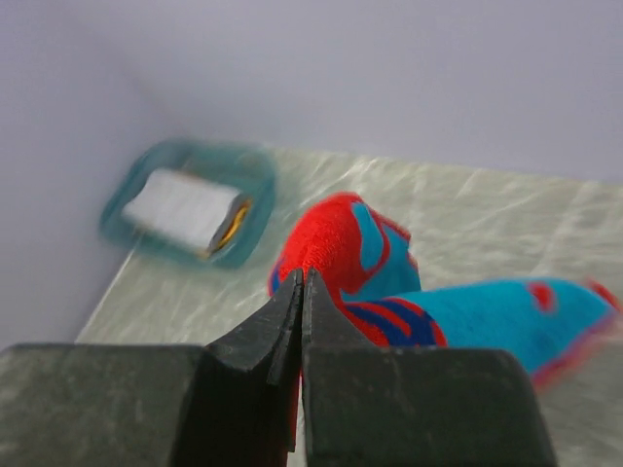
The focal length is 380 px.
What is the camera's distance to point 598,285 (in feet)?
1.516

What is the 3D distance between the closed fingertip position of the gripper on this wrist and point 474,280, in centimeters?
43.2

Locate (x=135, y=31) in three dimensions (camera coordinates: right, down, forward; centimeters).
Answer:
(-32.5, -35.4, 67.0)

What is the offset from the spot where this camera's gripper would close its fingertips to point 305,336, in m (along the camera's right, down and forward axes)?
(0.002, 0.004, -0.066)

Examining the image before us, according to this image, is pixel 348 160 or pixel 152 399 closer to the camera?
pixel 152 399

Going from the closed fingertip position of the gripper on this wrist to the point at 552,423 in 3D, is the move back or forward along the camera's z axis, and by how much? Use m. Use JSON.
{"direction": "forward", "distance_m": 0.265}

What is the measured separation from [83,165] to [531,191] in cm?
78.9

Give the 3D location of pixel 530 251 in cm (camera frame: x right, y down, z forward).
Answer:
(28.3, 2.7, 51.2)

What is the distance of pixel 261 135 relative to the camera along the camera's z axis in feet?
2.633

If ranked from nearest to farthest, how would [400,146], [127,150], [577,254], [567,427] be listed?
[567,427] → [577,254] → [400,146] → [127,150]

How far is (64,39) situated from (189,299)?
0.509 metres

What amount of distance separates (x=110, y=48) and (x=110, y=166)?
22.9cm

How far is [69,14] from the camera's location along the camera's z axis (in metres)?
0.669

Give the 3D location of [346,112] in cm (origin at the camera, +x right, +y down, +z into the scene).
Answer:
(4.4, -19.6, 62.9)

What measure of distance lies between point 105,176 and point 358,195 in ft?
1.703

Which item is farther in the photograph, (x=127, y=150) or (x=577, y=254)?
(x=127, y=150)

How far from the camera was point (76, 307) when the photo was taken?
77.2 cm

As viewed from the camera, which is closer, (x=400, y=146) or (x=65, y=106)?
(x=400, y=146)

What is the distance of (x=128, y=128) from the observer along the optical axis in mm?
798

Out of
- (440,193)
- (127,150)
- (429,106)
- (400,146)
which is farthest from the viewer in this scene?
(127,150)

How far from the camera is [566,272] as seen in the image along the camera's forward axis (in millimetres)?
482

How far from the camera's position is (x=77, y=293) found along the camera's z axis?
2.523 ft

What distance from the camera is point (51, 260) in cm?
71.5

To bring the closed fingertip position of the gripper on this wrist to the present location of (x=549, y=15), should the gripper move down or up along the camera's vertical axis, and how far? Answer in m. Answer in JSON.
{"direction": "up", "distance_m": 0.234}

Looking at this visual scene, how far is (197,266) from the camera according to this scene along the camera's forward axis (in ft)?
2.350

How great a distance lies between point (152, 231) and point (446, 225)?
54.5 centimetres

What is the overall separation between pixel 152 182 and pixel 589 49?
752 millimetres
